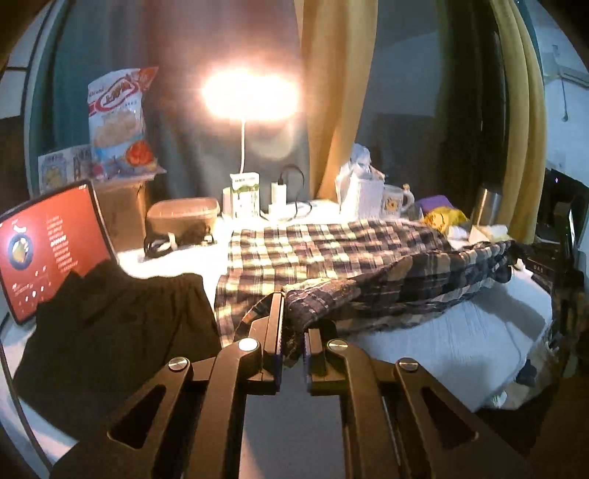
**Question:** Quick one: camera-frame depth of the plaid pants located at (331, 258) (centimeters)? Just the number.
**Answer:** 40.1

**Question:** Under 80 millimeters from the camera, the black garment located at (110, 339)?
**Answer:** no

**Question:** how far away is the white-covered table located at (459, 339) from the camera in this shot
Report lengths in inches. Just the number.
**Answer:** 8.6

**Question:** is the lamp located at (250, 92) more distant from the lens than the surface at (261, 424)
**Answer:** yes

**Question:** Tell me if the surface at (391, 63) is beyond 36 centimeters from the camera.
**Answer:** yes

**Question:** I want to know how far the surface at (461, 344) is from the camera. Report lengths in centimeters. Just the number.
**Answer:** 21.1

